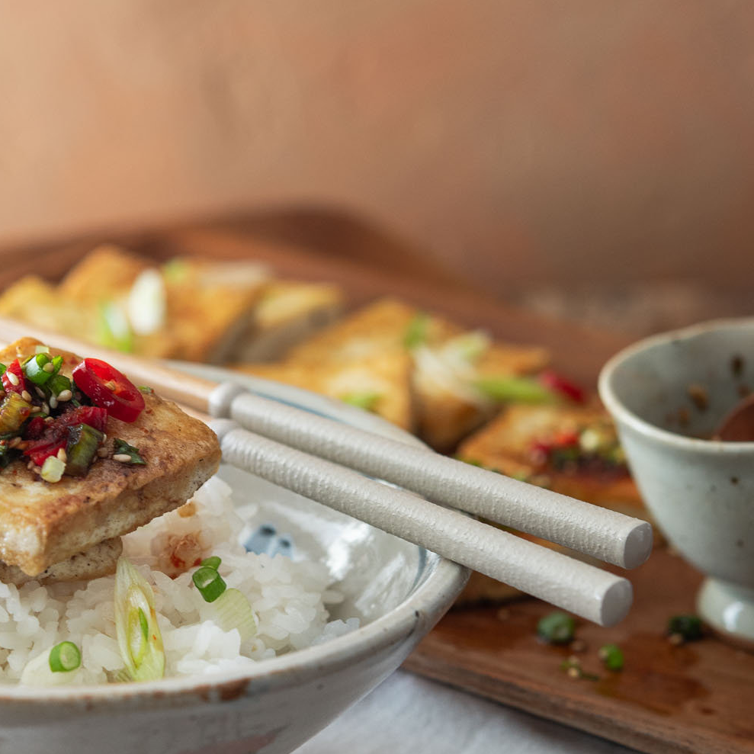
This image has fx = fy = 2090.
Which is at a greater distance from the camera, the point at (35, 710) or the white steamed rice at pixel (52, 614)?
The farther one is the white steamed rice at pixel (52, 614).
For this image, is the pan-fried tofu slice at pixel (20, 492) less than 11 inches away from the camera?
no
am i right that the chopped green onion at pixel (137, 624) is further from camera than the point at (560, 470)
no
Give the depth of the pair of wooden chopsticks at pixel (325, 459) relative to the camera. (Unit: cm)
Approximately 43.8 centimeters.
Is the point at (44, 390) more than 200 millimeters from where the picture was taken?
yes
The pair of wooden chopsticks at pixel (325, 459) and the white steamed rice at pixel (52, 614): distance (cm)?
Looks like 6.8 centimeters.
